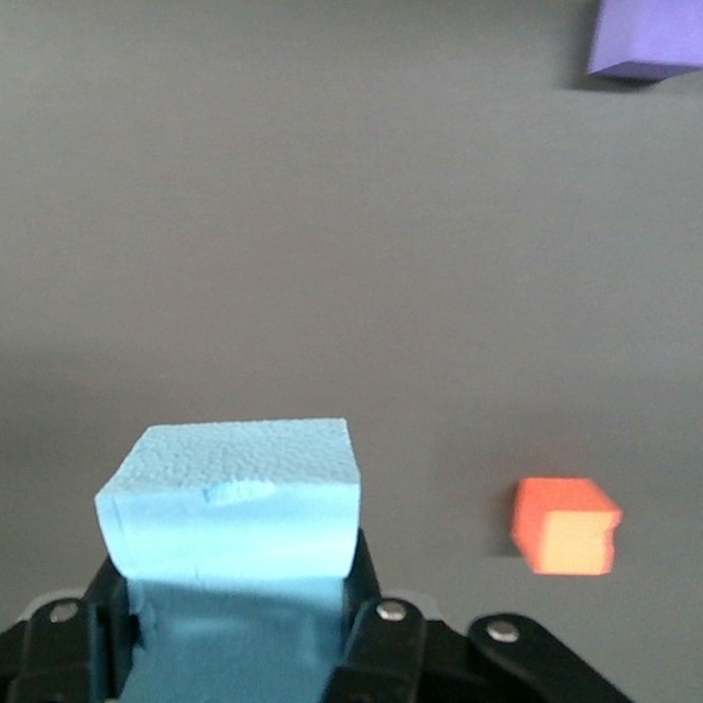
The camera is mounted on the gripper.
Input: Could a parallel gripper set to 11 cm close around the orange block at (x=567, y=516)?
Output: Yes.
